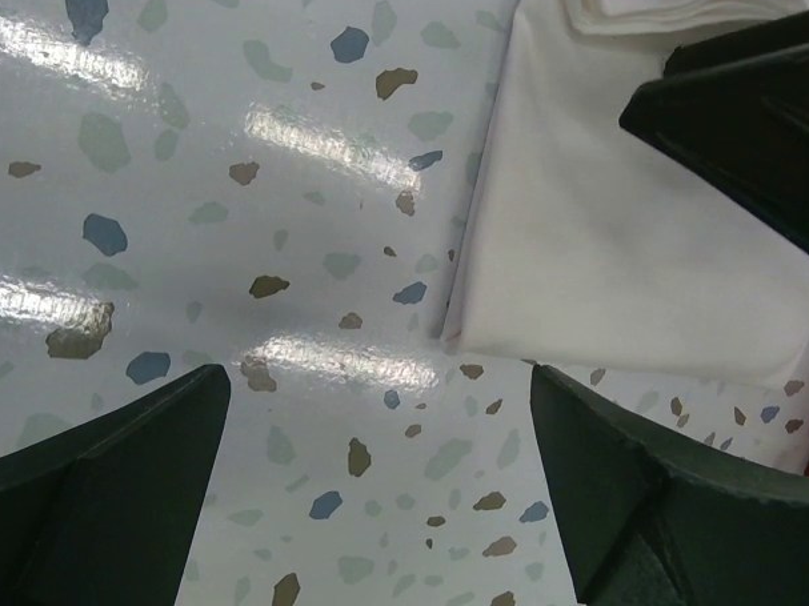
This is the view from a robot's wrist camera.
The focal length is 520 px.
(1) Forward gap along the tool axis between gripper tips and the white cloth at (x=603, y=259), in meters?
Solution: Around 0.096 meters forward.
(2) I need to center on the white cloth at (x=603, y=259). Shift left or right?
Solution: Right, that's it.
